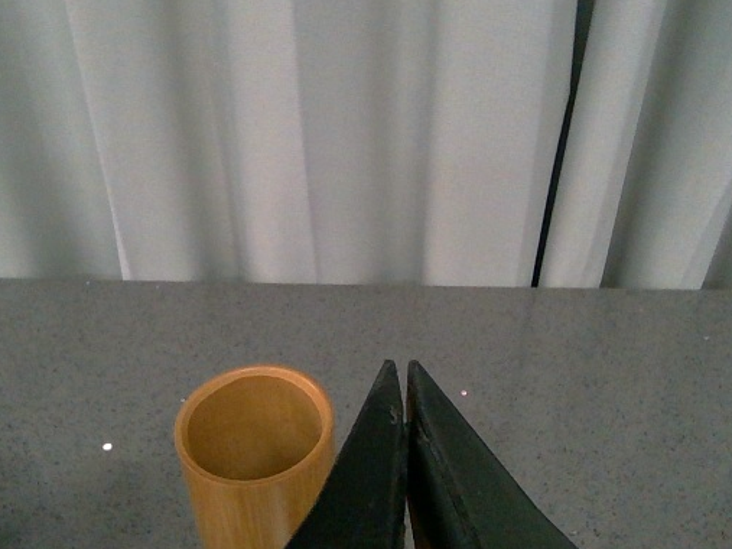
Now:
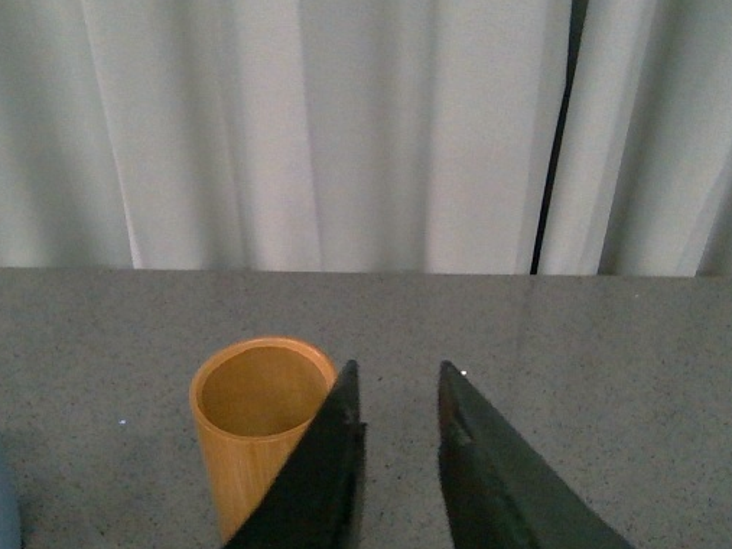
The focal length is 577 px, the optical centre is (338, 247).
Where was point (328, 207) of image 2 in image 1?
[323, 217]
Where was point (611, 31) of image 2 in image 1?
[618, 37]
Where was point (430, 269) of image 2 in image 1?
[429, 281]
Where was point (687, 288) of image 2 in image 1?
[693, 301]
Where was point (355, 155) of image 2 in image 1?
[352, 164]
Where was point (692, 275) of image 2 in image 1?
[698, 288]
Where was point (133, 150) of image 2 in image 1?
[121, 159]
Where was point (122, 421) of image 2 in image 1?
[106, 445]
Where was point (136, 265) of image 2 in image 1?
[125, 275]
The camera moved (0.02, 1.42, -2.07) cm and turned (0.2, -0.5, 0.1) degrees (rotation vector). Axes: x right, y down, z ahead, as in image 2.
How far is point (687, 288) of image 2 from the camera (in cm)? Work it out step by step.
Same point in image 1: (693, 301)
Lens distortion: small
With the camera's turn undone = (693, 301) rotated by (-0.2, 0.5, -0.1) degrees = (700, 303)
Shift in y = 303 − 288 = 15 px
Pixels from centre = 303 − 247 = 56 px
Depth = (focal length × move down − pixels from centre × move ahead) / shift = (577 × 1.42 − 56 × (-2.07)) / 15 = (819.34 − (-115.92)) / 15 = 935.26 / 15 = 62.4 cm
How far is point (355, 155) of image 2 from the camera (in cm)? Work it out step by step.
Same point in image 1: (352, 164)
Lens distortion: small
With the camera's turn undone = (352, 164) rotated by (-0.2, 0.5, -0.1) degrees = (357, 166)
Shift in y = 166 − 155 = 11 px
Pixels from centre = 166 − 247 = -81 px
Depth = (focal length × move down − pixels from centre × move ahead) / shift = (577 × 1.42 − (-81) × (-2.07)) / 11 = (819.34 − 167.67) / 11 = 651.67 / 11 = 59.2 cm
